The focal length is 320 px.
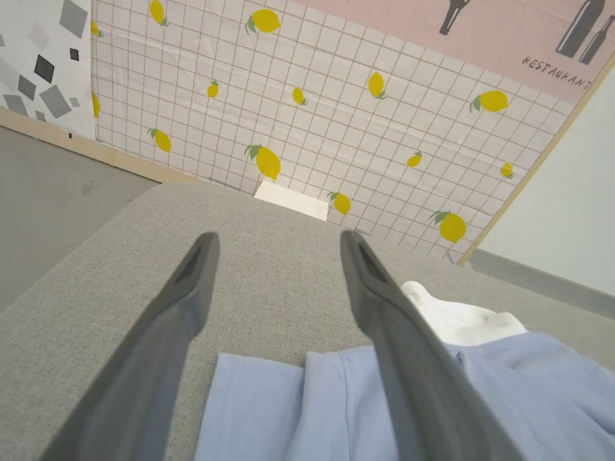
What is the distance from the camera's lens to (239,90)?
793 mm

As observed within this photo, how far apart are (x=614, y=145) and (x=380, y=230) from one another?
27.92 inches

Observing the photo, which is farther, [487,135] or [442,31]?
[487,135]

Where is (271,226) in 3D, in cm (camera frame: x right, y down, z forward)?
(-4.6, -0.5, 40.3)

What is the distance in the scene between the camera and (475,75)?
740 millimetres

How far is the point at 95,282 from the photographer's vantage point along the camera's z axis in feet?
0.83

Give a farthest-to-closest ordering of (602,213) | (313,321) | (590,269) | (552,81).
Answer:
(590,269), (602,213), (552,81), (313,321)

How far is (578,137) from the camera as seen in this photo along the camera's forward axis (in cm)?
96.9

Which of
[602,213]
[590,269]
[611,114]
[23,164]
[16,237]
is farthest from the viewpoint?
[590,269]

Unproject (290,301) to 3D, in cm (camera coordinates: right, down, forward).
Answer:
(-1.7, 6.8, 30.8)

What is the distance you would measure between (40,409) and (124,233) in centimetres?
18.4

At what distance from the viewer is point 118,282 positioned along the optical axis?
10.26 inches

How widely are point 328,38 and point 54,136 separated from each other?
34.83 inches

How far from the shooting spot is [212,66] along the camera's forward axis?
765mm

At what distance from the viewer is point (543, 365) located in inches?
13.79

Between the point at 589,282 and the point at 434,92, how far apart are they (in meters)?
1.00

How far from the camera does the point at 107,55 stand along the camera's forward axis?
762mm

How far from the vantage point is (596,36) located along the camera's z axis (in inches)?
26.92

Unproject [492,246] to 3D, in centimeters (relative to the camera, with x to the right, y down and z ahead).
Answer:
(63.8, 5.5, 118.4)

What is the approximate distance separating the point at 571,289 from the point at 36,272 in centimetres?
160.2

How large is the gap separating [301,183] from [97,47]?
66.2 cm

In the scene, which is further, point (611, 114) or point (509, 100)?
point (611, 114)
